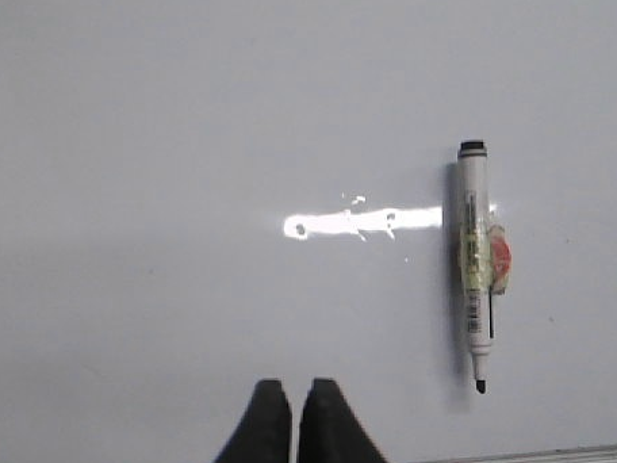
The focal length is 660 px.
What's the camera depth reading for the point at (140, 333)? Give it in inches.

About 14.4 inches.

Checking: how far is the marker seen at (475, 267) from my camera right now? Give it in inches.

Roughly 14.0 inches from the viewpoint.

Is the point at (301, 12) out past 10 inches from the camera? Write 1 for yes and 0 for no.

1

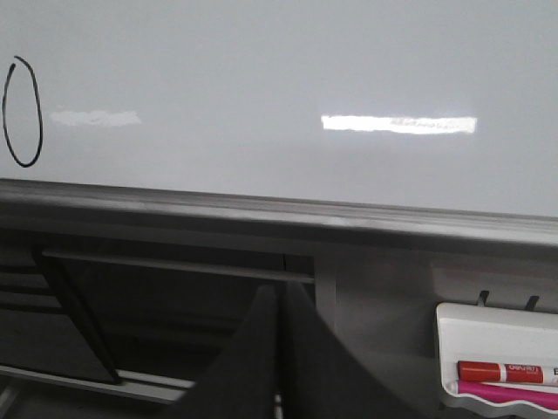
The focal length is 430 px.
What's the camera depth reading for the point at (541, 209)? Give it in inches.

About 10.7 inches.

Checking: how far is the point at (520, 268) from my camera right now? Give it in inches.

Roughly 12.9 inches from the viewpoint.

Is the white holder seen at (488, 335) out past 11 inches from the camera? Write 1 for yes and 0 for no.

1

